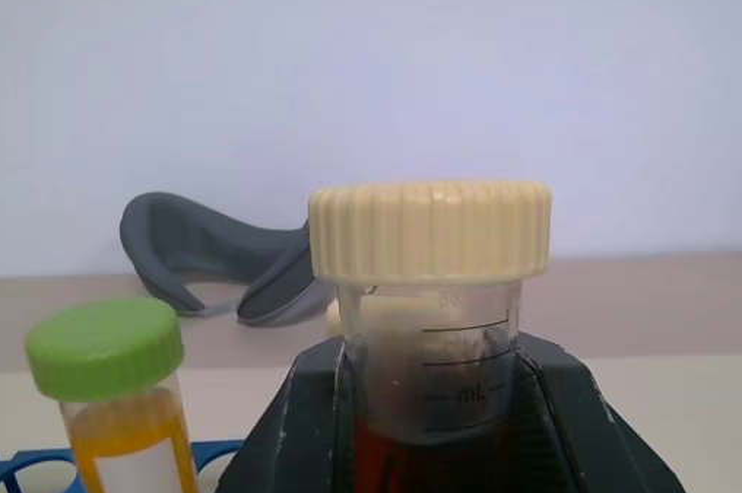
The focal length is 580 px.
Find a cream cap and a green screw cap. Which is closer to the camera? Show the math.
Cream cap: at (412, 232), depth ≈ 6.9 cm
Green screw cap: at (100, 350), depth ≈ 12.8 cm
Compare the depths: 6.9 < 12.8
Answer: cream cap
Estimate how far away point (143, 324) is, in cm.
13.7
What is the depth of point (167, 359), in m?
0.136
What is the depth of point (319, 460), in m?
0.064
